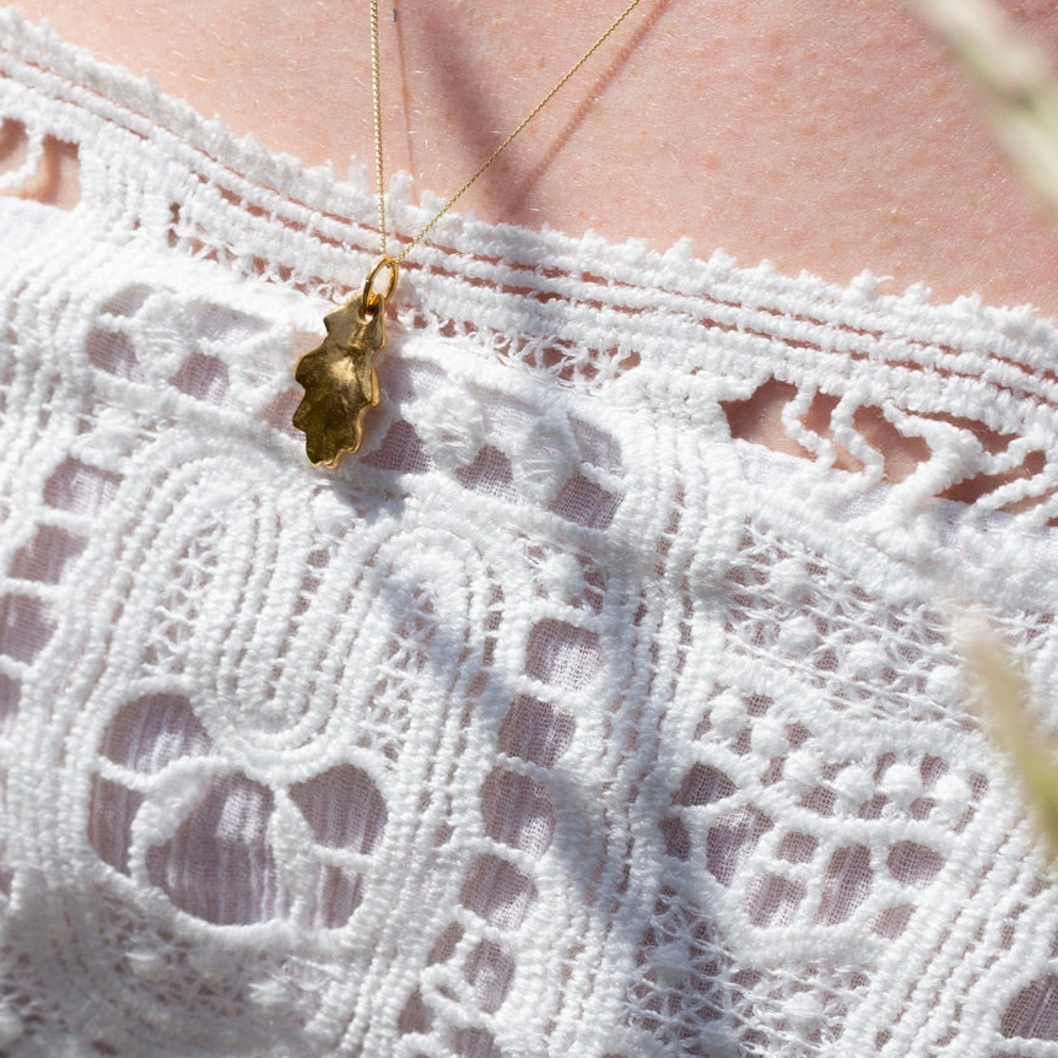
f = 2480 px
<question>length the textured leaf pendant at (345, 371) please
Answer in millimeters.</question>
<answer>19 millimetres</answer>
